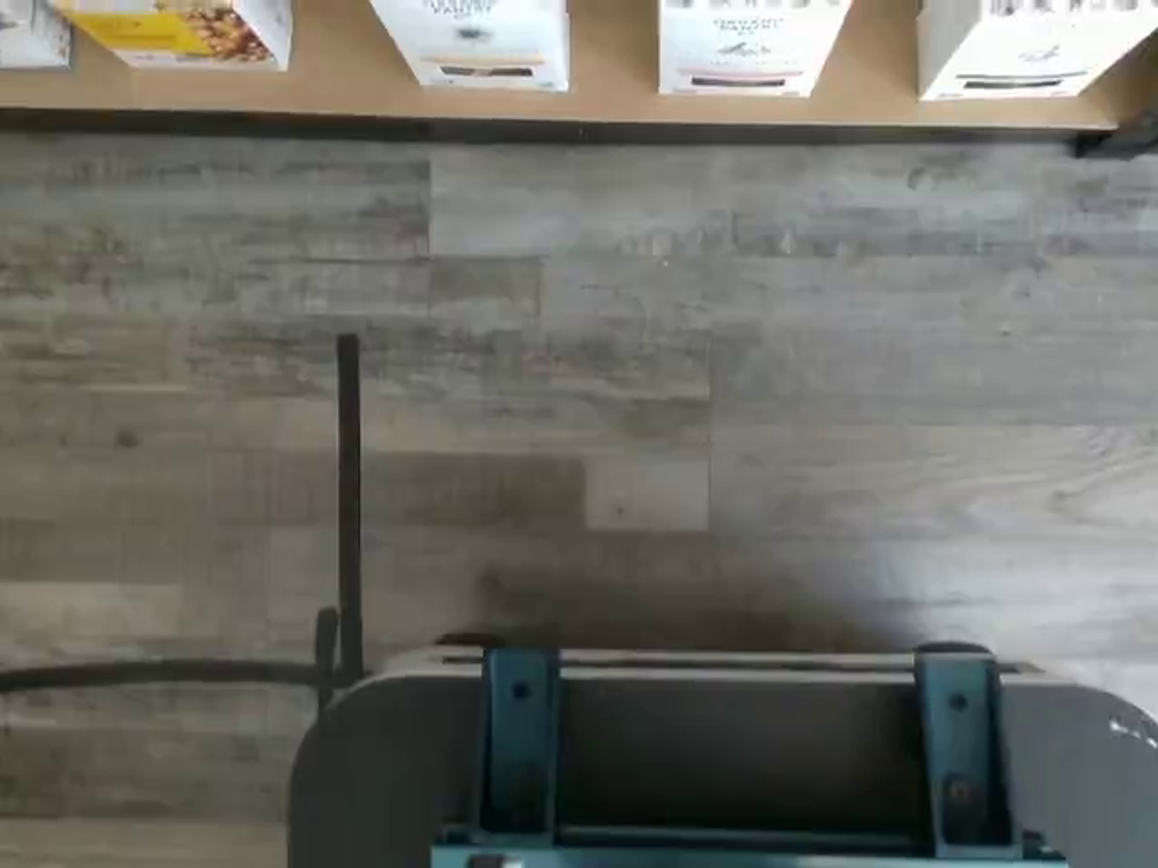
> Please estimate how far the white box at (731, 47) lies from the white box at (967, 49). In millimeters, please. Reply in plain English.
approx 160 millimeters
